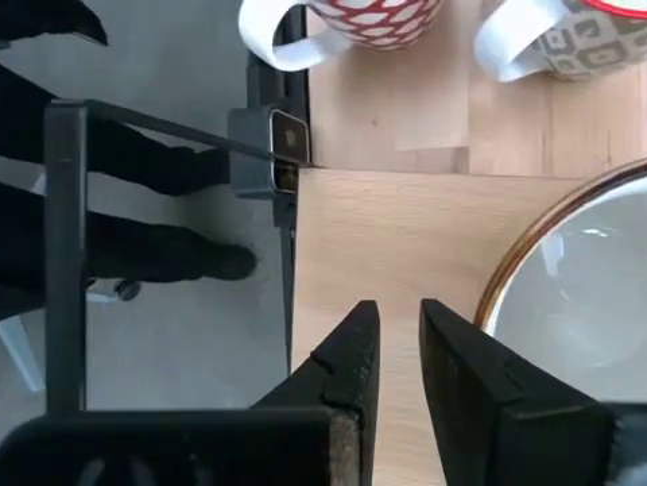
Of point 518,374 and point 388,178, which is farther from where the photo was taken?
point 388,178

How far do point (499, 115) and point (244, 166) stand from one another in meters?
0.142

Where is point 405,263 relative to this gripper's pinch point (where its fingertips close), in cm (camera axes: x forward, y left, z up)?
(10.5, -2.0, 0.9)

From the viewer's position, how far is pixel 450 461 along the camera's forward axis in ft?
0.262

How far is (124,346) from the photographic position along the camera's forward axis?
1.360 m

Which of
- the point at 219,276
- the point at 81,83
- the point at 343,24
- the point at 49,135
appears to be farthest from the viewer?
the point at 81,83

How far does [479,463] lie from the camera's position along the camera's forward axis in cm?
6.6

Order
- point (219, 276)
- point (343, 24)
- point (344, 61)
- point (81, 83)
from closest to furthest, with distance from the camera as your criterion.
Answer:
point (343, 24), point (344, 61), point (219, 276), point (81, 83)

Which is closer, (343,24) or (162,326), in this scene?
(343,24)

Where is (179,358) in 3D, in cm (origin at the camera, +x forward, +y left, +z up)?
(130.4, 41.3, -33.5)

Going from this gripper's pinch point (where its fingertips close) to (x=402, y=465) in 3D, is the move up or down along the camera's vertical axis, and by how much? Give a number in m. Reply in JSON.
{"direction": "down", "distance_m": 0.095}

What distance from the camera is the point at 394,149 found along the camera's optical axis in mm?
255

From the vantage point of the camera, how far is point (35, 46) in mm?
1384

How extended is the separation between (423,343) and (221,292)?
46.76 inches

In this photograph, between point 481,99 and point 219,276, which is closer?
point 481,99

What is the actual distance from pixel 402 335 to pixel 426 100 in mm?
133

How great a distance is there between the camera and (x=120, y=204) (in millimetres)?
1322

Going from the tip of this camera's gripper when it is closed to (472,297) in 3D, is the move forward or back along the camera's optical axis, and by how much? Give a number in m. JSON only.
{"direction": "forward", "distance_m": 0.095}

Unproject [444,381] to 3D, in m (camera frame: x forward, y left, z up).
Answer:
(0.082, -0.023, -0.026)

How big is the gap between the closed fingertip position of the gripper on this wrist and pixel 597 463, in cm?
7.1

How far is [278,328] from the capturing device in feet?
3.927

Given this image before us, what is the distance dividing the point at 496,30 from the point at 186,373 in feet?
4.331

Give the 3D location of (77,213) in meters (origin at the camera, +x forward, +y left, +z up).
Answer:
(0.103, 0.055, 0.007)

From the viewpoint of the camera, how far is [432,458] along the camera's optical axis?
0.215 m

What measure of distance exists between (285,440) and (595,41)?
179mm

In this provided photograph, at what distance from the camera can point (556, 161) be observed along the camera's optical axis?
8.93 inches

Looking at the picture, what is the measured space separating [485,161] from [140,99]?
4.099 feet
